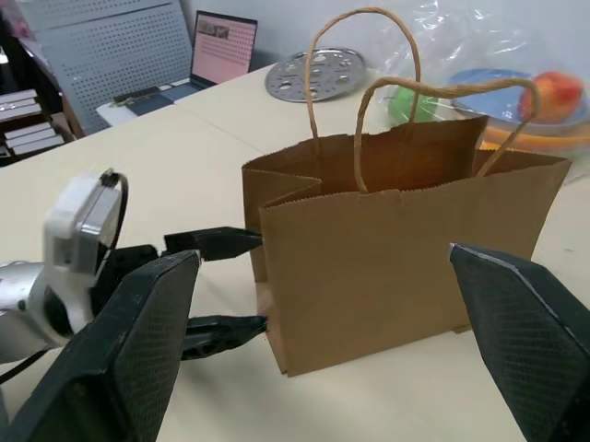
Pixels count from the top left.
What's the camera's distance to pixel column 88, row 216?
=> approximately 0.18 meters
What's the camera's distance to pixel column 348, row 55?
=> approximately 0.78 meters
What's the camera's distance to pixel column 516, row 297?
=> approximately 0.07 meters
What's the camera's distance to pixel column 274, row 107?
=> approximately 0.71 meters
